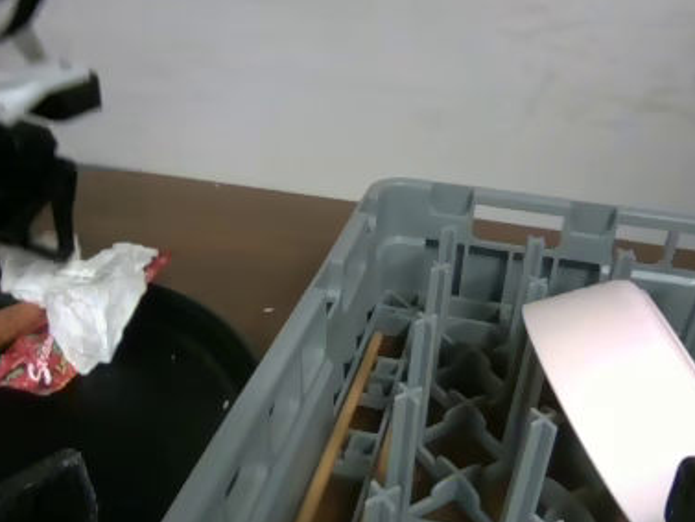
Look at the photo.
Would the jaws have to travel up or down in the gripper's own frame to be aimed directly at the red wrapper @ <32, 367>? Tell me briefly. You'd move down.
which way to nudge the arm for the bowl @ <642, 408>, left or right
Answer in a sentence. Relative to the gripper, the bowl @ <642, 408> is on the right.
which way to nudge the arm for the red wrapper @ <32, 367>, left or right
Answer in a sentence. Relative to the gripper, the red wrapper @ <32, 367> is on the left.
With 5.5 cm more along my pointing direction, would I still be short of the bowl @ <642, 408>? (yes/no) Yes.
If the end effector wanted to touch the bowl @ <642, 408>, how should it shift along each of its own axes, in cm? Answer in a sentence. It's 10.1 cm to the right, 7.1 cm down and 11.1 cm forward.
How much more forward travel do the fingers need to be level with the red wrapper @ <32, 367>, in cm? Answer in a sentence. In the gripper's forward direction, the gap from the tips to the red wrapper @ <32, 367> measures 23.0 cm.
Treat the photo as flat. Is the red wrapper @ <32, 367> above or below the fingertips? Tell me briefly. In the photo, the red wrapper @ <32, 367> is above the fingertips.
